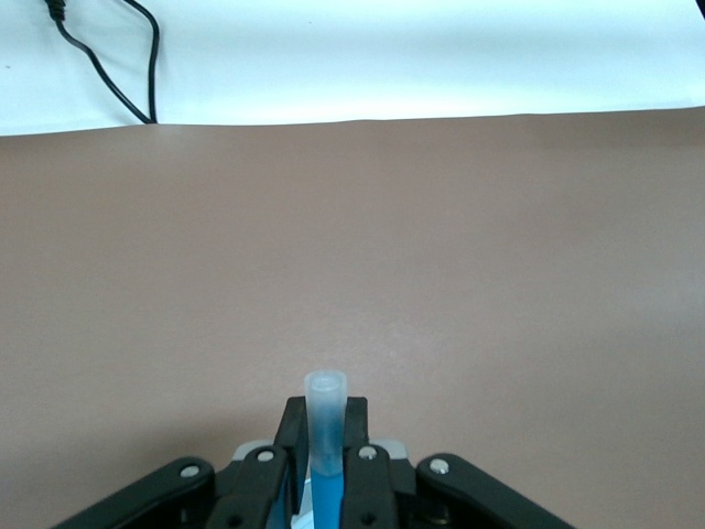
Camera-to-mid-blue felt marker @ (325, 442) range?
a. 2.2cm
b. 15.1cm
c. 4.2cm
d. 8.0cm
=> b. 15.1cm
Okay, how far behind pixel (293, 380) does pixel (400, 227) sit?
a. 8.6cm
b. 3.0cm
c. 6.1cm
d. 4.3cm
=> c. 6.1cm
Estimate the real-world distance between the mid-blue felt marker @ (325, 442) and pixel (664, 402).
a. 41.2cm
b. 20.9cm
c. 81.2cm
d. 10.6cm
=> a. 41.2cm
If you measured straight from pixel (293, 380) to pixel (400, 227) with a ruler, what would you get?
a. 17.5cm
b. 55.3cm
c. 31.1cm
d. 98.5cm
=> a. 17.5cm
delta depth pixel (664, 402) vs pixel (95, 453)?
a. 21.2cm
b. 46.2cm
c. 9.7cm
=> c. 9.7cm
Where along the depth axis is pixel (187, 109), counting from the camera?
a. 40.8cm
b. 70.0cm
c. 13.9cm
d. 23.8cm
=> a. 40.8cm
